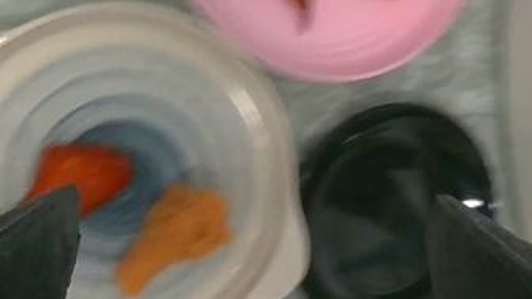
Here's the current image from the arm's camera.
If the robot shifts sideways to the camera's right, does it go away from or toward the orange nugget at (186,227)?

away from

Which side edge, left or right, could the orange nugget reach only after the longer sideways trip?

right

